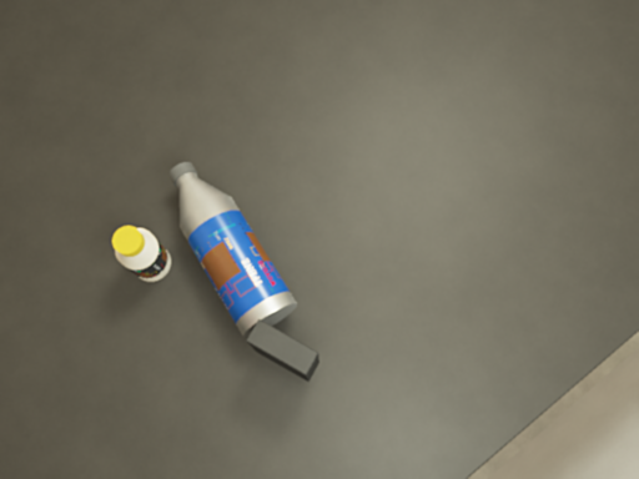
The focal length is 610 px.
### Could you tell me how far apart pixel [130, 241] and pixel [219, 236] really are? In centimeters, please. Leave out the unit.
9.1

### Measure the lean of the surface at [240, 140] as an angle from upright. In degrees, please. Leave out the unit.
90

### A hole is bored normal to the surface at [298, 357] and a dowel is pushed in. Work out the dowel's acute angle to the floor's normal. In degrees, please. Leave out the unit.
0

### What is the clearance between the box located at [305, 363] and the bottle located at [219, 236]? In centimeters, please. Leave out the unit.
0.5

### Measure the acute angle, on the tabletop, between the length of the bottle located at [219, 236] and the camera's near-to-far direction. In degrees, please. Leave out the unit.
30

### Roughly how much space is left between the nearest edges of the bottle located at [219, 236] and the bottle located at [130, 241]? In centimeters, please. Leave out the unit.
2.8

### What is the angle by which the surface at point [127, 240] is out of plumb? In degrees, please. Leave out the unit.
90

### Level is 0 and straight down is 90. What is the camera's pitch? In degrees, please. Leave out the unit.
73

